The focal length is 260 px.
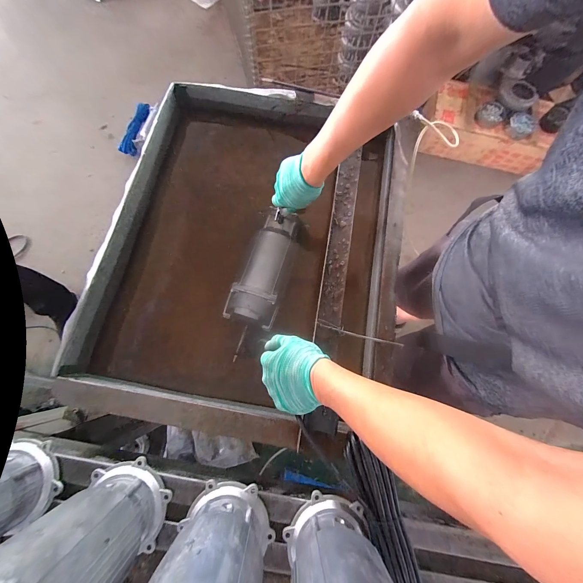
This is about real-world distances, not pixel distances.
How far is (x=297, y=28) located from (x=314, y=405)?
207.1cm

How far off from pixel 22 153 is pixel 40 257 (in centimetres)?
69.6

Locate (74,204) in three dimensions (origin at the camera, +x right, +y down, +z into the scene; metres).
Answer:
(-1.225, -0.493, 1.450)

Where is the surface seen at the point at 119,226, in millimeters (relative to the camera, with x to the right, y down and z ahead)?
(-358, -135, 535)

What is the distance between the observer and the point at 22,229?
1439mm

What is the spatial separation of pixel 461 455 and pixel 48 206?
205.7 centimetres

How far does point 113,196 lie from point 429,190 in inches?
73.30

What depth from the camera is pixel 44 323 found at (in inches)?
49.35

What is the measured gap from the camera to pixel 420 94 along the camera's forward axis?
335 mm

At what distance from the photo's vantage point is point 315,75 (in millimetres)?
1483

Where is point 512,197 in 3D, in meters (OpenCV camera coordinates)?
(0.280, -0.119, 0.325)

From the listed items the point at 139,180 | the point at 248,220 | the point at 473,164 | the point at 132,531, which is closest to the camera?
the point at 132,531

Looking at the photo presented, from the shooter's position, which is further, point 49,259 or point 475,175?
point 475,175

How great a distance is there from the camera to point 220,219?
730 millimetres

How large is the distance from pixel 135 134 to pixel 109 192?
36.7 centimetres

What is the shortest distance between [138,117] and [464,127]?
1.94m

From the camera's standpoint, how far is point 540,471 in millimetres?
157

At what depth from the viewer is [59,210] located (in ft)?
4.76

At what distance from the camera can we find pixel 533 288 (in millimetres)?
224

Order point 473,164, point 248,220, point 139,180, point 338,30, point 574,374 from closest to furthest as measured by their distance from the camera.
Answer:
point 574,374, point 139,180, point 248,220, point 338,30, point 473,164

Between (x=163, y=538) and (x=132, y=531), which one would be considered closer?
(x=132, y=531)

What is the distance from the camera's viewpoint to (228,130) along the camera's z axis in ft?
2.25
